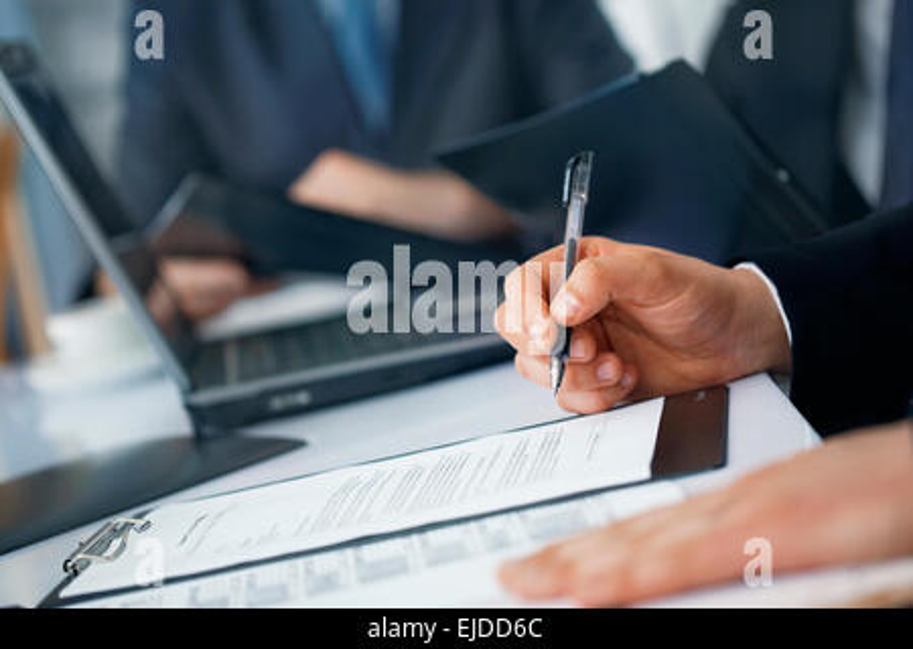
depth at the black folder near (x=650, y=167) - 891 millimetres
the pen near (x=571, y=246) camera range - 648 millimetres
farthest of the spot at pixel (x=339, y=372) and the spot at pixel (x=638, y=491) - The spot at pixel (x=339, y=372)
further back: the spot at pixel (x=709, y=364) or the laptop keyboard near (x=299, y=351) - The laptop keyboard near (x=299, y=351)
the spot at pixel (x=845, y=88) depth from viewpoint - 960 millimetres
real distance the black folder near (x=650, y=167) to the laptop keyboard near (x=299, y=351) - 292 millimetres
